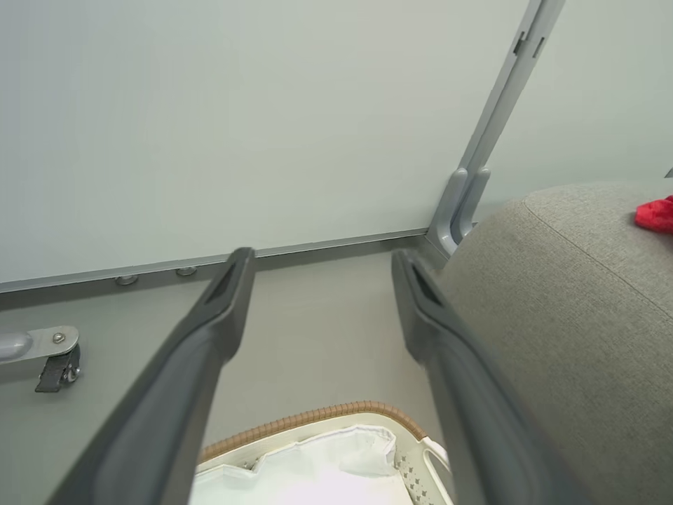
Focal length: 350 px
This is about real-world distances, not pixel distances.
The vector from the spot at pixel column 219, row 215 to the spot at pixel column 624, row 125 has a length of 39.5 inches.
The spot at pixel column 219, row 215 is at a depth of 21.9 inches.
The depth of the spot at pixel column 107, row 402 is 17.9 inches.
The distance from the camera to the spot at pixel column 627, row 171 is 40.7 inches.
In camera coordinates, the spot at pixel column 556, row 113 has a depth of 29.2 inches.
Between the spot at pixel column 312, row 191 and the spot at pixel column 107, row 402, the distance is 17.6 inches.
The spot at pixel column 571, row 272 has a depth from the camera of 15.4 inches.
Between the spot at pixel column 312, row 191 and the spot at pixel column 624, row 125, the more distant from the lens is the spot at pixel column 624, row 125.
